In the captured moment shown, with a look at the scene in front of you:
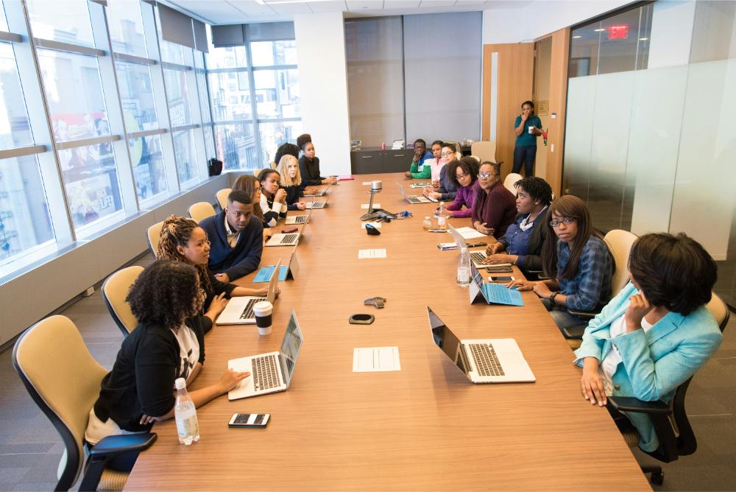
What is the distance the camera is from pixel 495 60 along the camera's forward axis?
9156 millimetres

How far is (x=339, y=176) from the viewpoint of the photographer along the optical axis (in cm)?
898

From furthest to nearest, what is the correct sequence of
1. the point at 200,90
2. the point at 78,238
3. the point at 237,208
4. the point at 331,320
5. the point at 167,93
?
the point at 200,90 → the point at 167,93 → the point at 78,238 → the point at 237,208 → the point at 331,320

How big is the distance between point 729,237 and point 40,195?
6.53m

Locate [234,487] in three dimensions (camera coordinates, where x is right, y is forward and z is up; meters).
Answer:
(-0.41, 1.45, -0.74)

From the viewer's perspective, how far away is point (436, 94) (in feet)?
32.0

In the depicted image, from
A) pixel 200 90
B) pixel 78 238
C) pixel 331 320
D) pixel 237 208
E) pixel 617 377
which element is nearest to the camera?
pixel 617 377

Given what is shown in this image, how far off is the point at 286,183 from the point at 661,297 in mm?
4737

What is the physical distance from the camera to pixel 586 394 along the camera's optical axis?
1791mm

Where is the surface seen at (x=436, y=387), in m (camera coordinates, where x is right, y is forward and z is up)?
(0.28, 1.90, -0.56)

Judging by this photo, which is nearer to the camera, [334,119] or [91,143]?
[91,143]

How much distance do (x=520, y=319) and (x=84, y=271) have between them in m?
4.58

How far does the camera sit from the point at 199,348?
6.78 feet

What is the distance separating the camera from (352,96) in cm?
985

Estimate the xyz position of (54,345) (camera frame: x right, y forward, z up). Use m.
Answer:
(-1.23, 1.86, -0.39)

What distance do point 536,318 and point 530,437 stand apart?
96 centimetres

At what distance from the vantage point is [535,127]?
8664 mm

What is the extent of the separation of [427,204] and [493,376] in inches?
142

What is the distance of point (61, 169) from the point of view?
504 centimetres

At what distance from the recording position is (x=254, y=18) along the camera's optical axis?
9.09m

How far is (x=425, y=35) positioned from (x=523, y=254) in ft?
24.3

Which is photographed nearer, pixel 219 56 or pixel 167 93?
pixel 167 93
